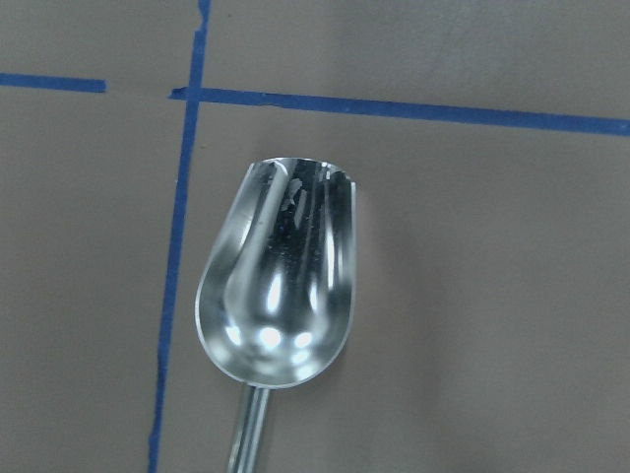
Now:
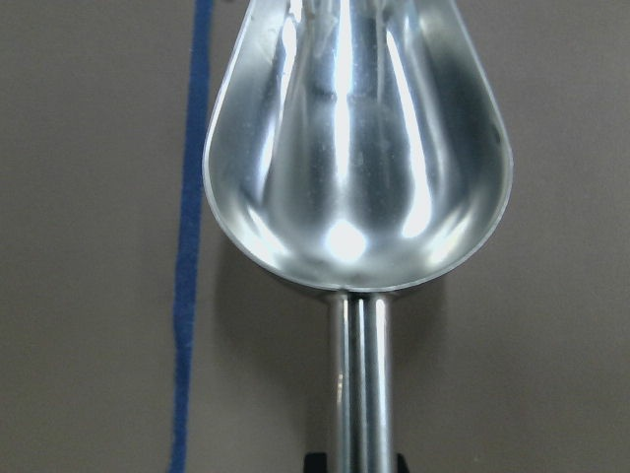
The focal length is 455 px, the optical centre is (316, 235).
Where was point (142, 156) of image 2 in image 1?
[144, 250]
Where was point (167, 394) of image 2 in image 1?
[152, 392]
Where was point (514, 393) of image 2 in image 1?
[342, 429]
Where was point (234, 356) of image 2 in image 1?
[188, 378]
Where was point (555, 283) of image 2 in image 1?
[381, 370]
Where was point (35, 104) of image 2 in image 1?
[84, 207]
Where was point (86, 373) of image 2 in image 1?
[110, 373]
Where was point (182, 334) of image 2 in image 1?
[161, 361]
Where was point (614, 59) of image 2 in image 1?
[457, 223]
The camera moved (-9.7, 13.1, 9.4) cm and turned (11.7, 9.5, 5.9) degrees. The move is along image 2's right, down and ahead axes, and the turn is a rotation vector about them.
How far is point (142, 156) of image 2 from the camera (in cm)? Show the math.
Match in image 1: (144, 250)
Lens distortion: small
Corrected for the turn = (144, 250) rotated by (-11.7, -9.5, -5.9) degrees = (51, 375)
Shift in y = 375 - 156 = 219 px
Pixels from centre = 375 - 235 = 140 px
Depth = (focal length · move down - pixels from centre · move ahead) / shift = (455 · 13.1 - 140 · 9.4) / 219 = (5960.5 - 1316) / 219 = 4644.5 / 219 = 21.2 cm
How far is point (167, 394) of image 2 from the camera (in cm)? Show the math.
Match in image 1: (152, 392)
Lens distortion: small
Corrected for the turn = (152, 392) rotated by (-11.7, -9.5, -5.9) degrees = (63, 549)
Shift in y = 549 - 394 = 155 px
Pixels from centre = 549 - 235 = 314 px
Depth = (focal length · move down - pixels from centre · move ahead) / shift = (455 · 13.1 - 314 · 9.4) / 155 = (5960.5 - 2951.6) / 155 = 3008.9 / 155 = 19.4 cm
